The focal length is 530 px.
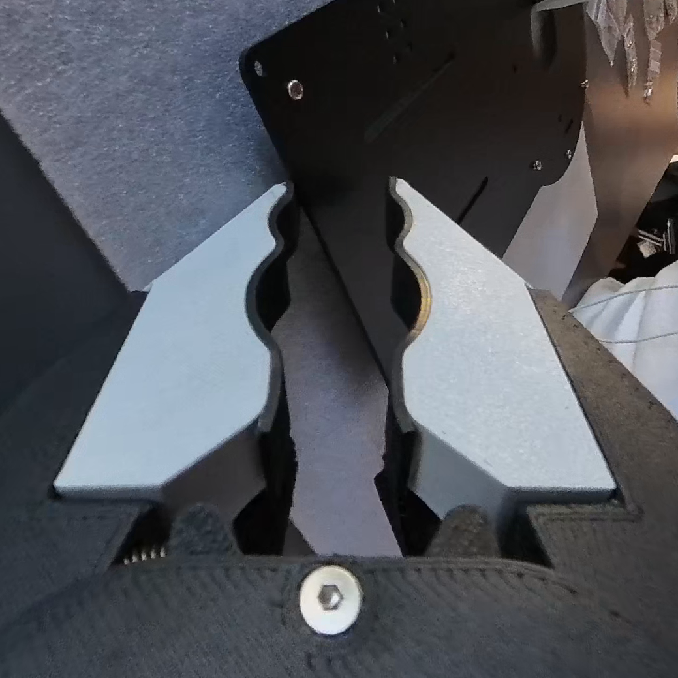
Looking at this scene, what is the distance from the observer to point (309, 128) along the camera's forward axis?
13.7 centimetres

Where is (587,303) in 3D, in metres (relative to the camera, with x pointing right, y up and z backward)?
(0.173, 0.030, -0.361)

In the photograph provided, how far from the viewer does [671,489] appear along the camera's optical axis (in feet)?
0.22

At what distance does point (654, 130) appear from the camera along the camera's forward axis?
51.0cm

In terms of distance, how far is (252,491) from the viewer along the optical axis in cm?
8.3

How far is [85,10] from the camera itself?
99 millimetres

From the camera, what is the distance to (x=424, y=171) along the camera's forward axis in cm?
18.0

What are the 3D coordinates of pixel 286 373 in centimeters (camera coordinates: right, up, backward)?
(-1.5, -0.7, -16.0)

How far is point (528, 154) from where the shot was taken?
0.808 ft

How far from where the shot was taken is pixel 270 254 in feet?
0.34

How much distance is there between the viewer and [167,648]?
2.14 inches

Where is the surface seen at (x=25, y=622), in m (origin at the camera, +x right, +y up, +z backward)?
(-0.029, -0.025, -0.056)
